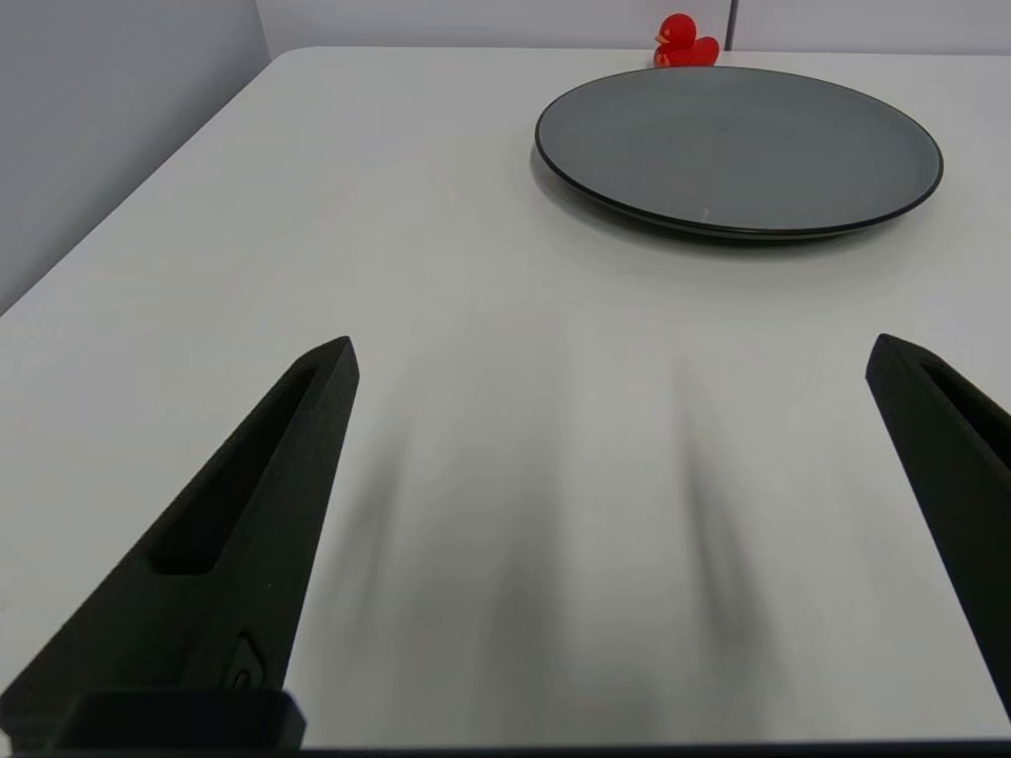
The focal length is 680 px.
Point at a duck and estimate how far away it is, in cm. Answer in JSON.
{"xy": [685, 42], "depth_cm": 50.0}
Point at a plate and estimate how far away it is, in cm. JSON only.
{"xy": [736, 150], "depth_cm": 41.4}
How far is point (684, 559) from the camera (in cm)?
21.1
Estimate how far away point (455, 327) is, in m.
0.295
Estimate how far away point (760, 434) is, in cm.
25.0
